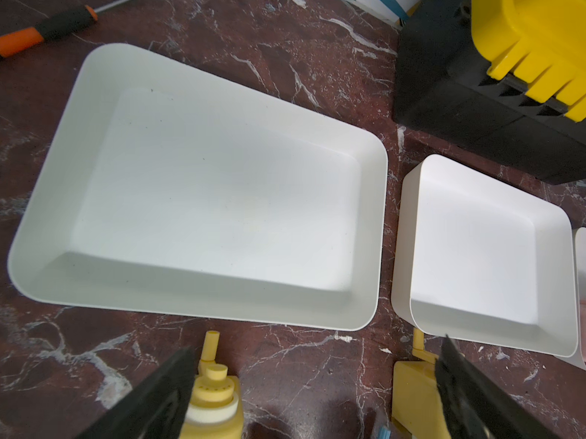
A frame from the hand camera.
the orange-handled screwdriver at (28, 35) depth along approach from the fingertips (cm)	18.1
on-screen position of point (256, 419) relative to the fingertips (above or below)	below
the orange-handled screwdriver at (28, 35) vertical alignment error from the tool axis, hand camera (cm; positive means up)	12.0
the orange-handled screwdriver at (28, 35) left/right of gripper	left
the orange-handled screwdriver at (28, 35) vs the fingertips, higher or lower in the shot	higher
